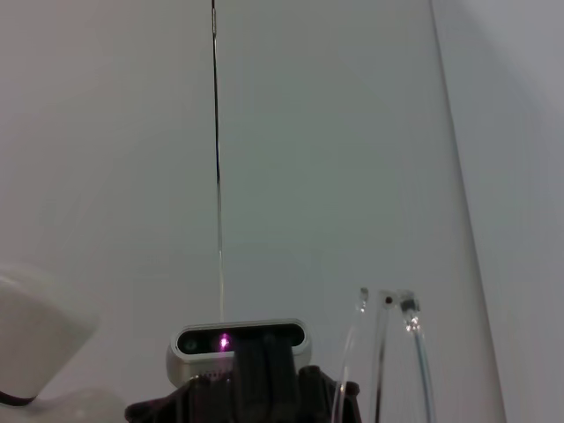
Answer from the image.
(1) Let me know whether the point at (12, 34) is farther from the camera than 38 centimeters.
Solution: yes
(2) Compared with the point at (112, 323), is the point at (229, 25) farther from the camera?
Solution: yes
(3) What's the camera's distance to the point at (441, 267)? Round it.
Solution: about 74 centimeters
